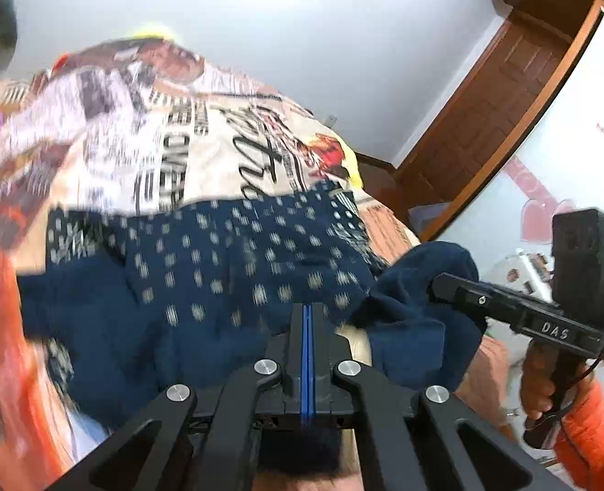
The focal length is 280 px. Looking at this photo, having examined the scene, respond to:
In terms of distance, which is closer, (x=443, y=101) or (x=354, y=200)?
(x=354, y=200)

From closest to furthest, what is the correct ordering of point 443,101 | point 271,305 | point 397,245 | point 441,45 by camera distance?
point 271,305 < point 397,245 < point 441,45 < point 443,101

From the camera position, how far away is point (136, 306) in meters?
0.216

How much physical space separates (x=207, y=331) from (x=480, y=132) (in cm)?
224.4

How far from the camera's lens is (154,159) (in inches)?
13.99

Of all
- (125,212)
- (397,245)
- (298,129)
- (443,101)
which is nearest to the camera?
(125,212)

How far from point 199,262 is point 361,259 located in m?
0.172

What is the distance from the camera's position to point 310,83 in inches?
61.10

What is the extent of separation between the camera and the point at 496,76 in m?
1.487

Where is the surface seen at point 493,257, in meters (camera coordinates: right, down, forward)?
(0.918, 0.062, 1.121)

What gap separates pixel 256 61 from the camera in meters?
1.319

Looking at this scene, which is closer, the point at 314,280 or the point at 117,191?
the point at 314,280

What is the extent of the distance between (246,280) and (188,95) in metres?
0.574

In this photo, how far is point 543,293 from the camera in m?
0.680

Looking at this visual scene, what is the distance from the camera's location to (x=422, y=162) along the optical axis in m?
2.183

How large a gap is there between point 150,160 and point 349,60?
1.633 meters

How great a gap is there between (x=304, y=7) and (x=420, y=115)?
1401mm

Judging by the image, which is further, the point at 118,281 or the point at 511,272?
the point at 511,272

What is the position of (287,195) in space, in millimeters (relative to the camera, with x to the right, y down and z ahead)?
(-21, -70, 391)

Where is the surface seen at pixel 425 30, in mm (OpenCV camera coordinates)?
(868, -1529, 1409)

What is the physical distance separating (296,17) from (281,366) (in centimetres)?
168.6

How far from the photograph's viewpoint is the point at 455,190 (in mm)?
1879

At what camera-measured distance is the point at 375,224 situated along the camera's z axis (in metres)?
0.459
